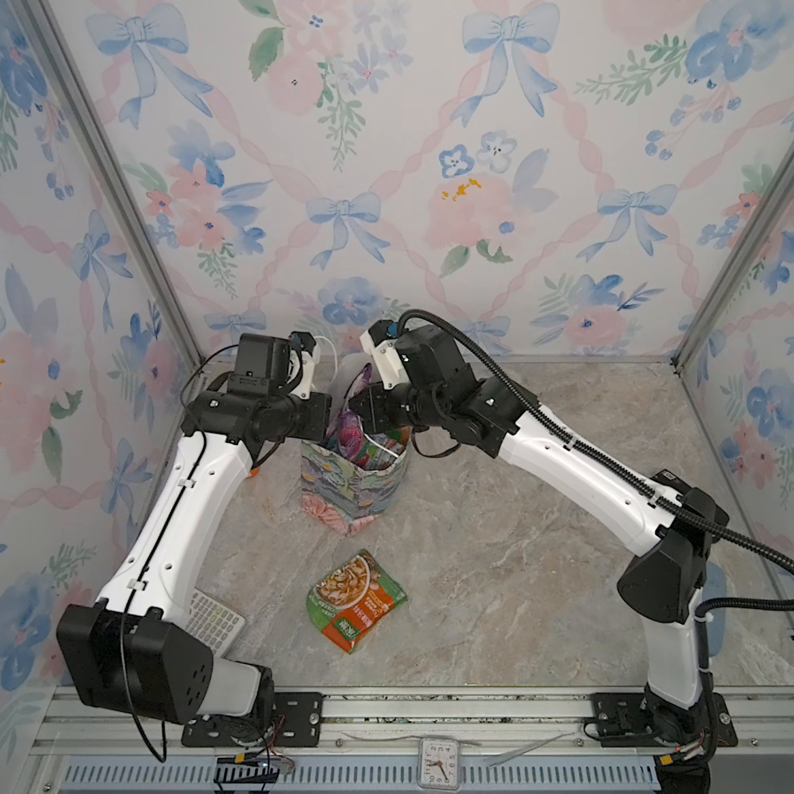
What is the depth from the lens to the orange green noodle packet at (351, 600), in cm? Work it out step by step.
Edges: (320, 629), (382, 572)
Physical size ≈ 13.6 cm
Size in pixels = √((382 − 320)² + (629 − 572)²) = 84 px
Focal length ≈ 510 px
Depth = focal length × physical size / size in pixels = 510 × 13.6 / 84 = 82.6 cm
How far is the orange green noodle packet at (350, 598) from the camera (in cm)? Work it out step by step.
Edges: (325, 571), (375, 625)
Physical size ≈ 12.7 cm
Size in pixels = √((375 − 325)² + (625 − 571)²) = 74 px
Depth = focal length × physical size / size in pixels = 510 × 12.7 / 74 = 87.5 cm
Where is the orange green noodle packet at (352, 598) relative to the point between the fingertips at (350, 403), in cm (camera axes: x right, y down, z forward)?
-0.9, 32.8, 10.3
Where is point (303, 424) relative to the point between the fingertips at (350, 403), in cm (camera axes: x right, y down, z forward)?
-5.5, 3.0, -7.1
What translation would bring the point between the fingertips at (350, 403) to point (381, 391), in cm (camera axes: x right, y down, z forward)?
5.2, -1.5, -9.0
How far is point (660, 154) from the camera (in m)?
0.902
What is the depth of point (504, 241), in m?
1.038
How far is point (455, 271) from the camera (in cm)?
108.8
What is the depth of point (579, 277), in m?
1.100
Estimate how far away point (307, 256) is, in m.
1.059
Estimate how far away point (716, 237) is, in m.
1.023
